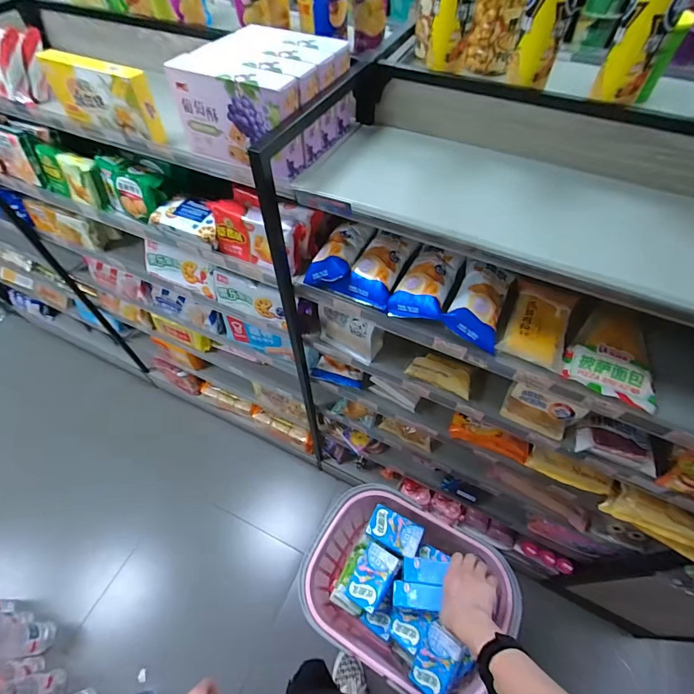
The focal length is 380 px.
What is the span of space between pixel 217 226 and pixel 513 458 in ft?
2.706

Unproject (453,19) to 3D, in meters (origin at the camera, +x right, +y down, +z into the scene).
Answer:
(0.166, -0.509, 0.594)

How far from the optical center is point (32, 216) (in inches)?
42.60

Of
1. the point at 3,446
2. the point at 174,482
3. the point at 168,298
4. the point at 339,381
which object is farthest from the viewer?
the point at 174,482

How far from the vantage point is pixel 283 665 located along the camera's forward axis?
1591mm

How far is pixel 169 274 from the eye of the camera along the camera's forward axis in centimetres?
97.7

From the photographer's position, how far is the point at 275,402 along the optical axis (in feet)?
4.562

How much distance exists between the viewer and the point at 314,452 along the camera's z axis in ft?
5.210

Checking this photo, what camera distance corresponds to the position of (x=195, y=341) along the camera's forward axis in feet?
4.171

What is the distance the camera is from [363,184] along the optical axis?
660 millimetres

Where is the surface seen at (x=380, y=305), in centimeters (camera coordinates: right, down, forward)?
(6.1, -7.5, 68.2)

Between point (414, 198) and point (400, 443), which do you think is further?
point (400, 443)

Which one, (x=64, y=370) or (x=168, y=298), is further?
(x=64, y=370)

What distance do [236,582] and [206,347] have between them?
1203mm

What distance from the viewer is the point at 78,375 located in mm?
1704

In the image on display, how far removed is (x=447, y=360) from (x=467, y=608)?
1.424 feet

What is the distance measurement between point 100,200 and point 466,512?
1478 millimetres

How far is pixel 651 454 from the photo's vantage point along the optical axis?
0.717 m

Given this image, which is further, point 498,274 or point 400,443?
point 400,443

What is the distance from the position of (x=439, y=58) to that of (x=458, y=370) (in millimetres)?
557

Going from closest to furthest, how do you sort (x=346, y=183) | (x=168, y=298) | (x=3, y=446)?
1. (x=346, y=183)
2. (x=168, y=298)
3. (x=3, y=446)

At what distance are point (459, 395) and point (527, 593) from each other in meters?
1.611

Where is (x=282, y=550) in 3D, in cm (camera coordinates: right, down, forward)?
(-29.5, 93.5, 175.2)
